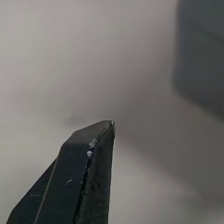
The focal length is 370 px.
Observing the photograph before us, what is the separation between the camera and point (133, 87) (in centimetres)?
13.6

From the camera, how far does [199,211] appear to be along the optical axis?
11.0cm

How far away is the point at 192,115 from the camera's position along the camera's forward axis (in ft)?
0.42

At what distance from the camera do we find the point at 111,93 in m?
0.14

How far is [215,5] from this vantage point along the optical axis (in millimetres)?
87

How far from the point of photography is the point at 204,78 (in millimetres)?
111

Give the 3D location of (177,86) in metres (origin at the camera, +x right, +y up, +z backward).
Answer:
(0.023, 0.009, -0.129)

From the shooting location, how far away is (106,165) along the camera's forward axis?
8.5 cm

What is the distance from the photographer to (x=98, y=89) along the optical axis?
0.453 ft

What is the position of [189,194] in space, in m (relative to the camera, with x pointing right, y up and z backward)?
(0.024, -0.026, -0.114)

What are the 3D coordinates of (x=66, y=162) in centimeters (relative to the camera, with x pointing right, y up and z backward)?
(-0.9, -1.0, -7.2)

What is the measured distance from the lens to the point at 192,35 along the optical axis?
0.10 meters
